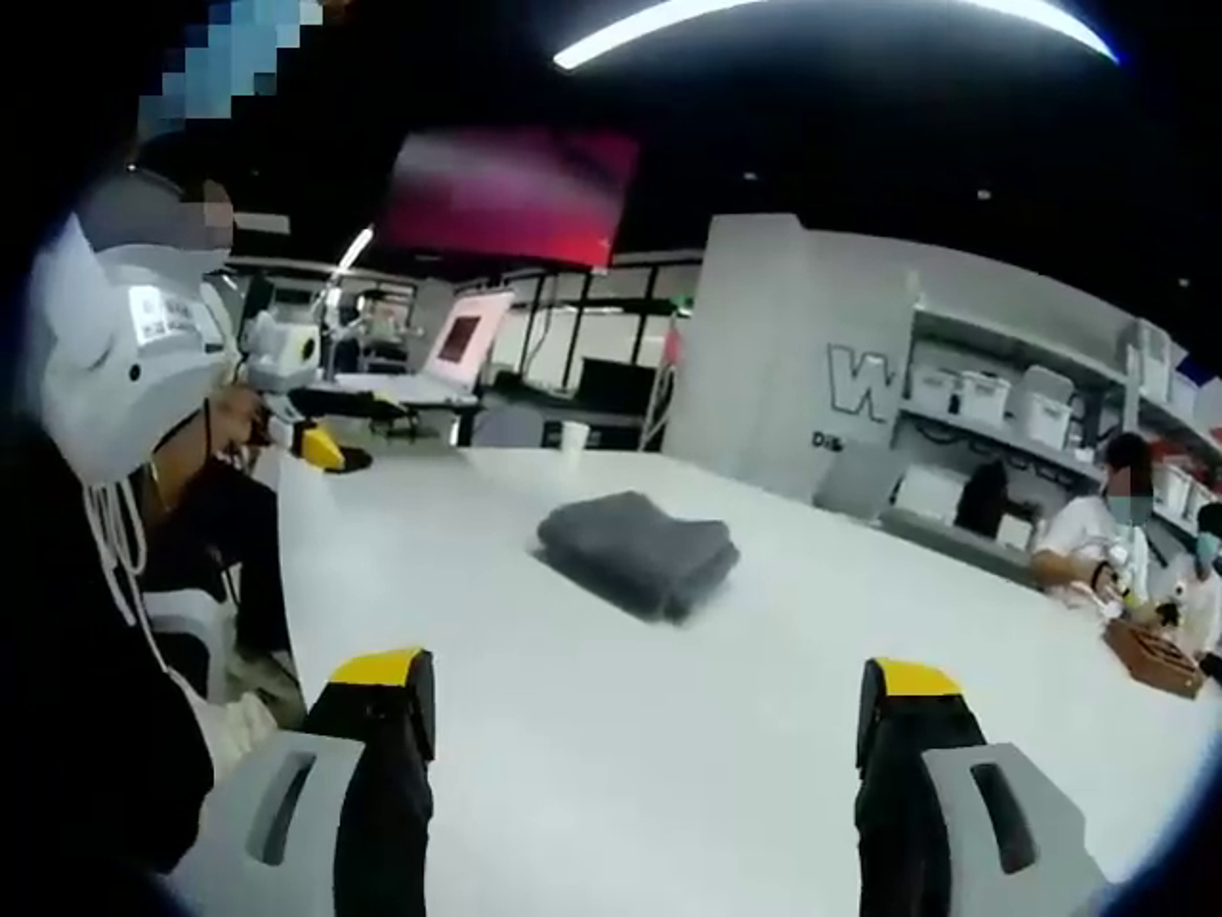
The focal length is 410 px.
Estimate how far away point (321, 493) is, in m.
0.443
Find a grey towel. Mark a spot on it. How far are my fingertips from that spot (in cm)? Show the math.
Where the fingertips would meet: at (665, 640), depth ≈ 12.8 cm
Grey towel: at (652, 562), depth ≈ 39.9 cm
Ahead = object depth - fingertip depth = 39.9 - 12.8 = 27.1 cm
Right of the fingertips ≈ 0.9 cm
Down from the fingertips ≈ 3.2 cm
Distance = √(ahead² + right² + down²) = √(27.1² + 0.9² + 3.2²) = 27.3 cm
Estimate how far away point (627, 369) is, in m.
3.681
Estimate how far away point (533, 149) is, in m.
0.656
